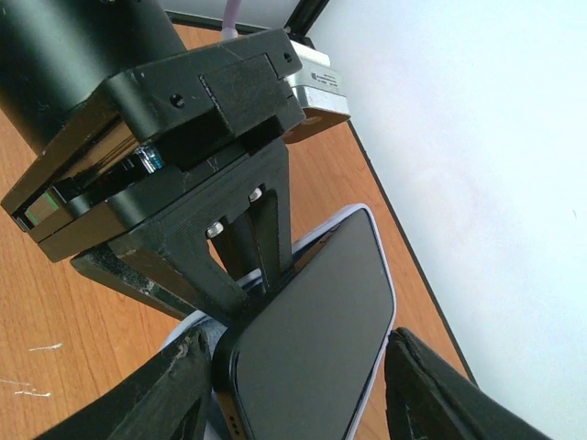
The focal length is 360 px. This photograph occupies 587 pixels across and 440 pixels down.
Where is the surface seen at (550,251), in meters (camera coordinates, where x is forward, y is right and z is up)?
(0.403, 0.292, -0.038)

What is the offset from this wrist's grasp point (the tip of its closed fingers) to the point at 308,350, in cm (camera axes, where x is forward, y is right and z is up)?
(3.2, 0.4, -1.5)

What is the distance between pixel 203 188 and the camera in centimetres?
10.0

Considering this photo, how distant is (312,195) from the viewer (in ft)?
1.502

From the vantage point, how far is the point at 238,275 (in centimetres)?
14.8

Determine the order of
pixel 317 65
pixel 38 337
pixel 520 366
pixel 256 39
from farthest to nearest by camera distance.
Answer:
1. pixel 520 366
2. pixel 38 337
3. pixel 317 65
4. pixel 256 39

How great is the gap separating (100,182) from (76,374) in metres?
0.226

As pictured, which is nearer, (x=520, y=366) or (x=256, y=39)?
(x=256, y=39)

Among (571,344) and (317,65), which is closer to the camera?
(317,65)

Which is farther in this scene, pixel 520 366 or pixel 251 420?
pixel 520 366

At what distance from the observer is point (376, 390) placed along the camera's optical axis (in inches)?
15.42

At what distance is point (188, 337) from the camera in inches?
3.25

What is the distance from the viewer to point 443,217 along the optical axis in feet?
1.631

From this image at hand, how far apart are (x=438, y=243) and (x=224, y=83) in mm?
487

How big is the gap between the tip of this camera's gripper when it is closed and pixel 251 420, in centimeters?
2.6

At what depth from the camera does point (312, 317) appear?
0.134 metres

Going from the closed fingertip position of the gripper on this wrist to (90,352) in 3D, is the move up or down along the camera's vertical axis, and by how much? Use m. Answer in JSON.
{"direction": "down", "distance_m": 0.069}

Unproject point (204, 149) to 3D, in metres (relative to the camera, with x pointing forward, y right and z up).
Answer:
(0.092, -0.023, 0.018)

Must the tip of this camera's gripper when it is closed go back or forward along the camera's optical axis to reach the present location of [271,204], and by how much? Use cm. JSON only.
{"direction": "forward", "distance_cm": 3.5}

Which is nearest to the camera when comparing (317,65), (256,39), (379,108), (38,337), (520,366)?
(256,39)

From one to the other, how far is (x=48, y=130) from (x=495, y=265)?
49.0 centimetres

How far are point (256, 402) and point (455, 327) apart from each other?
1.614ft

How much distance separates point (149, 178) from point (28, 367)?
24.5 cm

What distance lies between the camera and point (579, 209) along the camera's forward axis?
1.231ft

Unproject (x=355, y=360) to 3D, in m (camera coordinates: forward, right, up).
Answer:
(0.159, 0.028, -0.063)

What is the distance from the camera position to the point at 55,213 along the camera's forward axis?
0.102 meters

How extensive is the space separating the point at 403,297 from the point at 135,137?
45.3 cm
